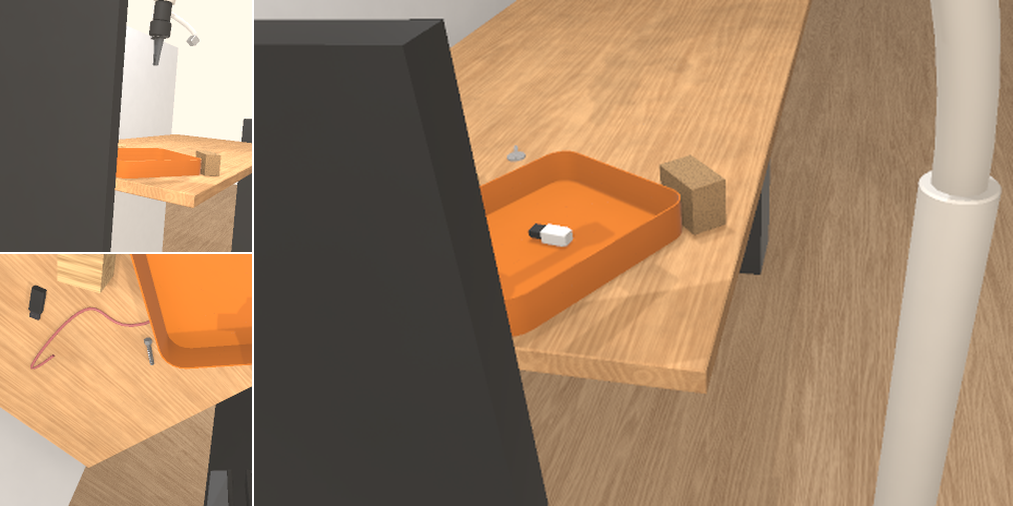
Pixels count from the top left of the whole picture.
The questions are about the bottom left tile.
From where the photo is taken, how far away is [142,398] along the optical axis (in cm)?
53.9

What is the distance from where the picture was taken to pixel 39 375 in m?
0.564

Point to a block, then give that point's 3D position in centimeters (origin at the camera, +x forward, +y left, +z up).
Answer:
[86,259], at (36.5, 3.7, 12.1)

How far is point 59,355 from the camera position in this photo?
527mm

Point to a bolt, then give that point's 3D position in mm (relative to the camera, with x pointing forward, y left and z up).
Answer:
[150, 352], at (469, -33, 36)

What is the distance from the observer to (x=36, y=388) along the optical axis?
1.920 ft
